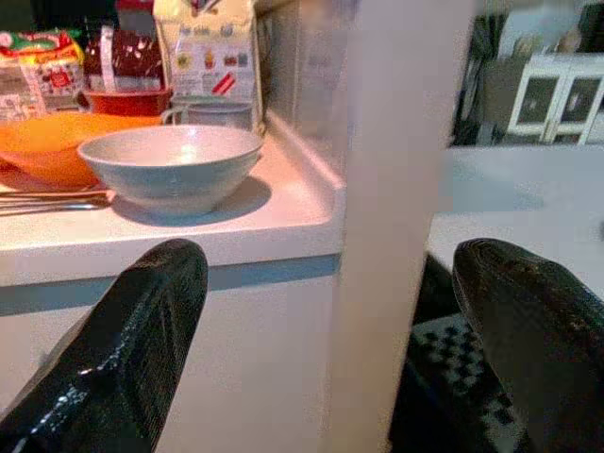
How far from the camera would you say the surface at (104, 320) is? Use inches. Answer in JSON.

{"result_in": 2.5}

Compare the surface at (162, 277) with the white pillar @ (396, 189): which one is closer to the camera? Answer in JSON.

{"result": "surface at (162, 277)"}

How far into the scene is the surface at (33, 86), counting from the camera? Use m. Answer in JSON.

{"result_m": 0.606}

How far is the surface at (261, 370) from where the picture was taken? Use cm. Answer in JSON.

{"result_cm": 41.2}

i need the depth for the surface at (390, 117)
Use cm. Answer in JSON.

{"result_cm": 31.4}

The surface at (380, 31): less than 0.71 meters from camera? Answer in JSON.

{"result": true}

